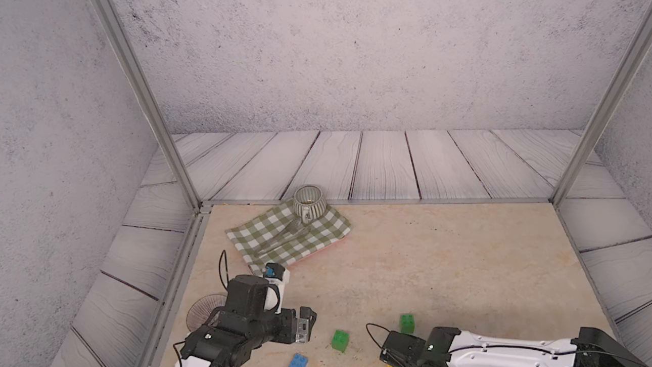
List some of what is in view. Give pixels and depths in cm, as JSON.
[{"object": "green lego brick loose", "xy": [339, 339], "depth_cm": 90.0}, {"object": "striped ceramic cup", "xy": [310, 204], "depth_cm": 113.1}]
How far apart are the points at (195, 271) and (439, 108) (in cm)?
81.2
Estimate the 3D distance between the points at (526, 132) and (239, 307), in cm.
92.2
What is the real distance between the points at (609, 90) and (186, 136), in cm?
113.4
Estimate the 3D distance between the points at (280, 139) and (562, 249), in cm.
88.1
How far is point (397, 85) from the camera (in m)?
0.981
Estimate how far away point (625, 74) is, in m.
0.921
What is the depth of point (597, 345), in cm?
46.5
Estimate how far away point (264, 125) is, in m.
1.068
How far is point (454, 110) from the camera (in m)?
1.035
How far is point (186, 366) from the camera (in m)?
0.519
